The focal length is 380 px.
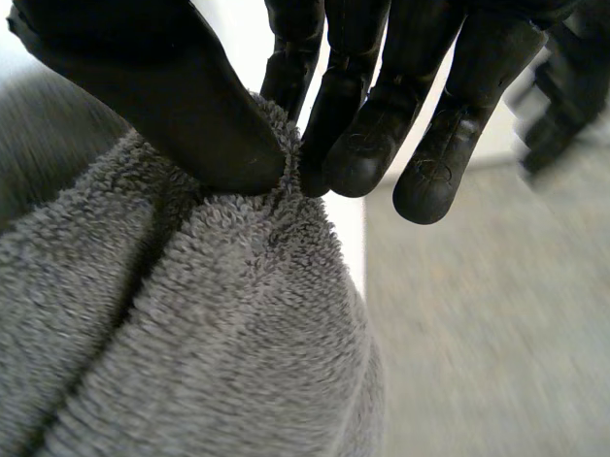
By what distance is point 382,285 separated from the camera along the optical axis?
0.751m

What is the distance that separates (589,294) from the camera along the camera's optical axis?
609 millimetres

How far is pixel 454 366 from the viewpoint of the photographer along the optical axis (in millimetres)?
621

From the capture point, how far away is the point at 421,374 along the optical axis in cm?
63.2

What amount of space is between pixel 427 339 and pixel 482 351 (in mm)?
86

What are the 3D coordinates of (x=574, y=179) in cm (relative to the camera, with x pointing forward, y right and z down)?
(73.2, 51.9, -9.5)

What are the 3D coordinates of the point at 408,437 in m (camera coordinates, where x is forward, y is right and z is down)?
(0.586, 0.159, 0.320)

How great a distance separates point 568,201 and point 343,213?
1.391 feet

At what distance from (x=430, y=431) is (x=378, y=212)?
442mm

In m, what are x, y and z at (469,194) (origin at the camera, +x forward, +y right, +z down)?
(0.799, 0.344, -0.071)

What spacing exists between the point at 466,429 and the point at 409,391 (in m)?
0.096

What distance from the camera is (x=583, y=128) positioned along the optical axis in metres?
0.233

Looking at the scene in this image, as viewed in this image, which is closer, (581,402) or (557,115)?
(557,115)

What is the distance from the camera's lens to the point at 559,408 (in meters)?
0.541

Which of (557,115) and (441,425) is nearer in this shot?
(557,115)

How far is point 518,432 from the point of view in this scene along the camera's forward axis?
21.31 inches

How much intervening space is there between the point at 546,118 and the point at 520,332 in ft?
1.573

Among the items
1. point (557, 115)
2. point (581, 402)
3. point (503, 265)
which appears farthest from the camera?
point (503, 265)

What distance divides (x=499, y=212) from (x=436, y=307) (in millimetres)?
236

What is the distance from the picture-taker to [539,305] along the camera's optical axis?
627 mm

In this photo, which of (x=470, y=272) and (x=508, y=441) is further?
(x=470, y=272)

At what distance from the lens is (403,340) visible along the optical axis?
67.4 centimetres

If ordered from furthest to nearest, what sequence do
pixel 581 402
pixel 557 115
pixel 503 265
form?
pixel 503 265 → pixel 581 402 → pixel 557 115
